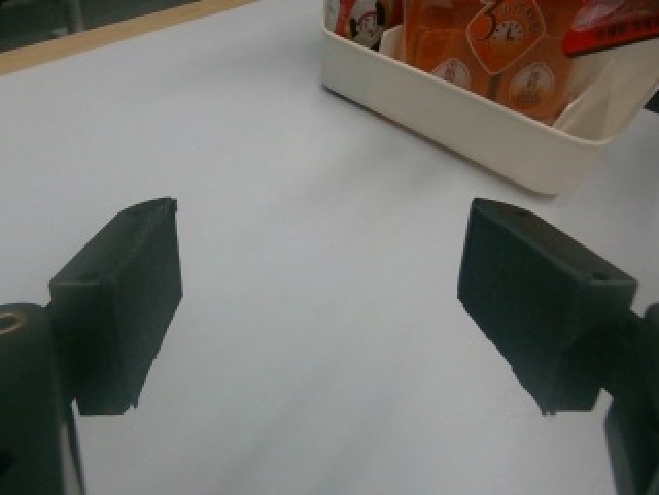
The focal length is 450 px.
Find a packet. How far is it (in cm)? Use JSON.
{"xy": [371, 21], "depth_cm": 33.4}
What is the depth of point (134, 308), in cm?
7.9
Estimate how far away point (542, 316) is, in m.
0.081
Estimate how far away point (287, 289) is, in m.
0.234
